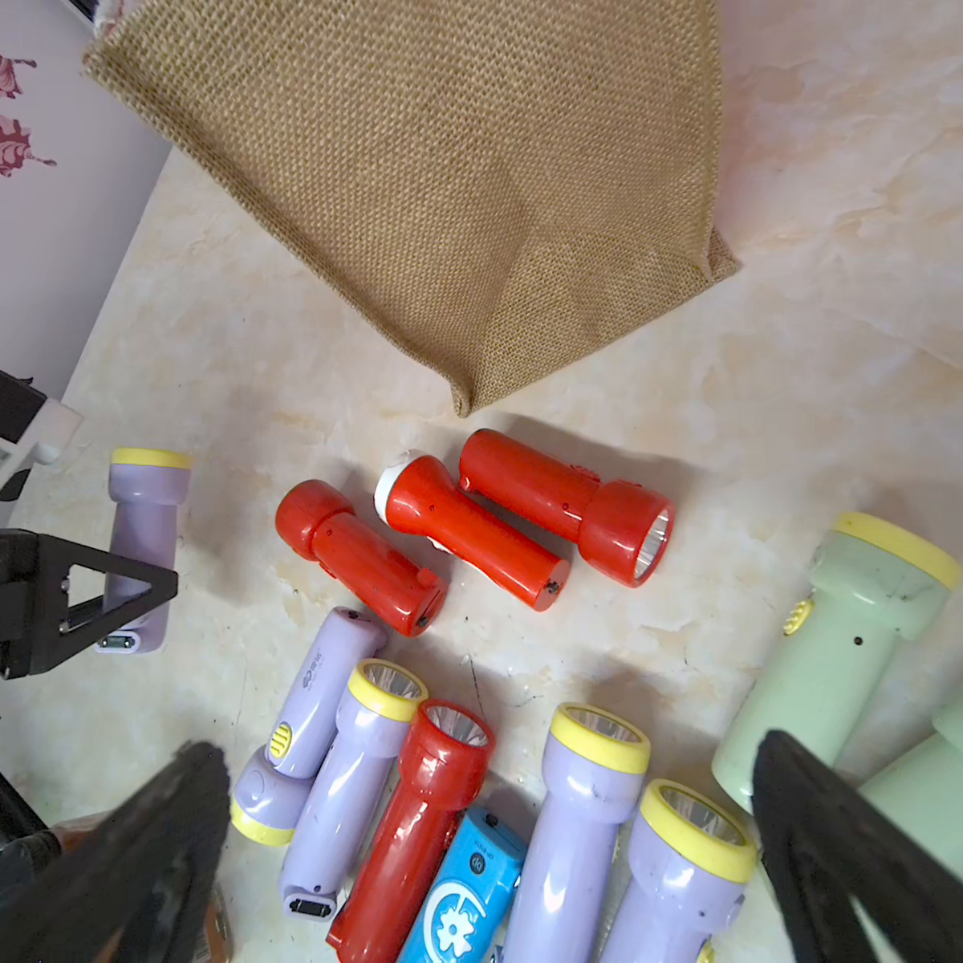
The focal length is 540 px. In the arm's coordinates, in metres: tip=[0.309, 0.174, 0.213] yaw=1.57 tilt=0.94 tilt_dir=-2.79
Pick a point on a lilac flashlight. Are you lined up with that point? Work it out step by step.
Lilac flashlight: pixel (383, 696)
Going straight down, the gripper lands at: (669, 729)
Gap right in the picture ≈ -0.141 m
Gap up in the picture ≈ 0.014 m
Picture right, in the arm's axes = (cos(yaw), sin(yaw)) = (cos(1.57), sin(1.57)) = (0.001, 1.000)
Picture up, in the arm's axes = (-sin(yaw), cos(yaw)) = (-1.000, 0.001)
Move = gap right · picture right + gap up · picture up = -0.141 · (0.001, 1.000) + 0.014 · (-1.000, 0.001) = (-0.014, -0.141) m
New position = tip + move = (0.309, 0.174) + (-0.014, -0.141) = (0.295, 0.033) m
Distance to move = √((-0.014)² + (-0.141)²) = 0.142 m
Lined up (within 0.02 m)? 0.142 ≥ 0.02, so no
